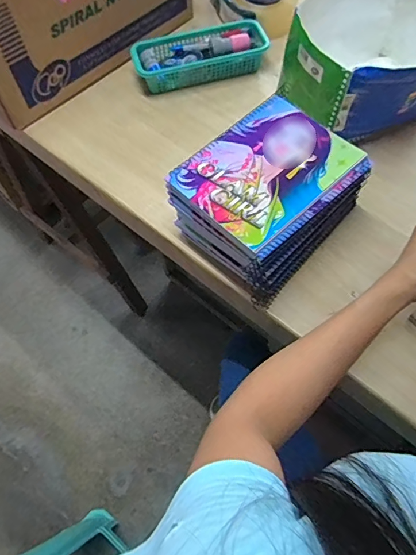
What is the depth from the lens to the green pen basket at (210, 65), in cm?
74.0
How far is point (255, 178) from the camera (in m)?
0.499
